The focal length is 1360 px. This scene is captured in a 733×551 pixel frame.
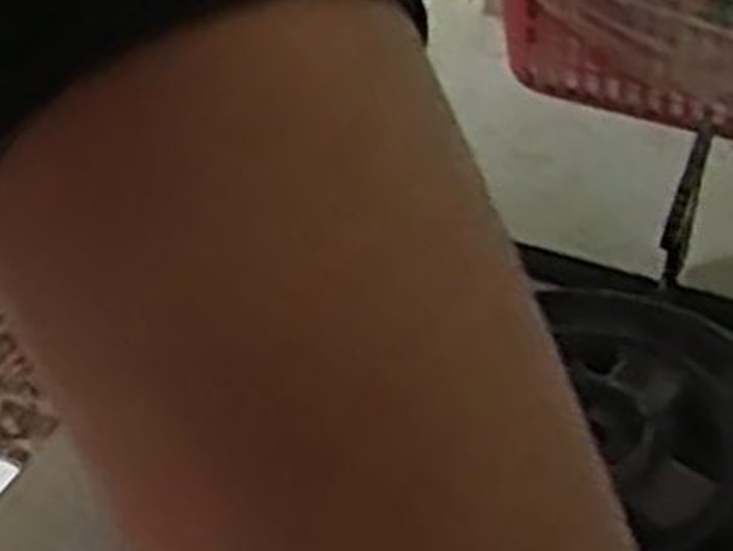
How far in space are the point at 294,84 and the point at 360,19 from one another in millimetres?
13

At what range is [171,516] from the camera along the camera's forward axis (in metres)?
0.181

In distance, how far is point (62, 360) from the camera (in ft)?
0.627

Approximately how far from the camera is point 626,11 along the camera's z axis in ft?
1.589

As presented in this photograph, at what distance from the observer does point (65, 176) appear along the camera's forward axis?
182 mm

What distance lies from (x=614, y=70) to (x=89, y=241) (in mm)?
376

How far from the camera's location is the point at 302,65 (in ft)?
0.551

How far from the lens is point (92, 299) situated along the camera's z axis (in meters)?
0.181

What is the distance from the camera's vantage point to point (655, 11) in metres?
0.477

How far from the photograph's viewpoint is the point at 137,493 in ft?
0.613

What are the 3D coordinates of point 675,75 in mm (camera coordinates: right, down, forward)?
(116, -75, 509)

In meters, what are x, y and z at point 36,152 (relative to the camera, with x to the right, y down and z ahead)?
(-0.045, -0.017, 0.186)

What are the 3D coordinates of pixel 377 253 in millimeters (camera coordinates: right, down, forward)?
(1, -3, 167)

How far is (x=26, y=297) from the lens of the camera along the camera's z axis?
19.3cm
